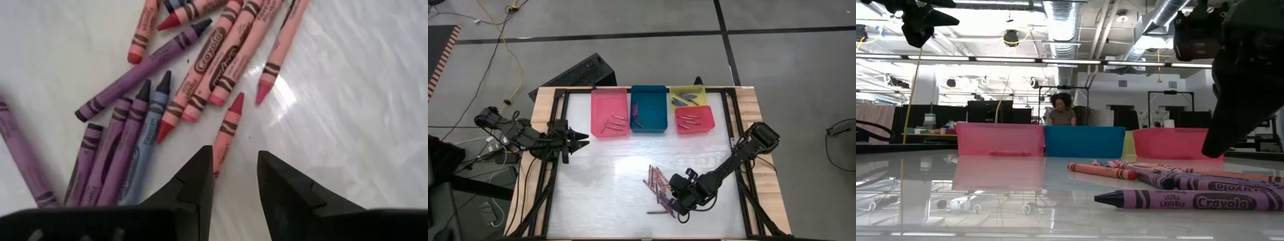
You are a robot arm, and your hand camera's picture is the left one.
Q1. At what distance from the camera does point (58, 50) appear?
Options: 14.6 cm | 9.2 cm
A1. 14.6 cm

Q2. Camera distance of point (58, 95)?
Options: 6.7 cm | 14.2 cm | 30.1 cm
A2. 14.2 cm

Q3. Give the depth of the short red crayon at pixel (227, 129) relative to the camera.
Options: 22.9 cm | 12.6 cm
A3. 12.6 cm

Q4. Estimate the camera's range to point (27, 167).
Options: 9.2 cm | 4.5 cm | 6.5 cm | 13.2 cm
A4. 13.2 cm

Q5. Give me the direct distance from point (397, 50) to the short red crayon at pixel (227, 129).
Options: 6.4 cm | 15.5 cm | 9.9 cm
A5. 9.9 cm

Q6. What is the depth value of point (397, 50)?
Options: 8.2 cm | 18.8 cm | 12.5 cm
A6. 12.5 cm

